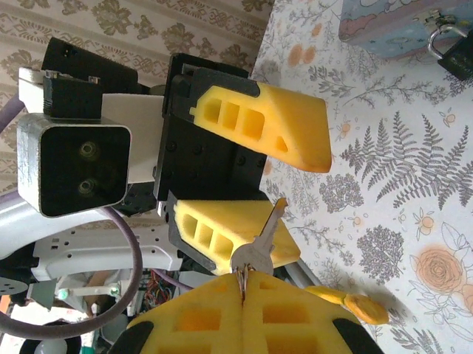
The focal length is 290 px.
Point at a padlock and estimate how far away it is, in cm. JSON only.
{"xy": [457, 60], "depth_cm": 24.7}
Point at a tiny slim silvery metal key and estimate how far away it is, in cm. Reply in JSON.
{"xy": [253, 254], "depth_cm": 10.4}
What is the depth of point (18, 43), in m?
0.53
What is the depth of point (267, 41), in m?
0.59
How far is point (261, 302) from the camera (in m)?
0.07
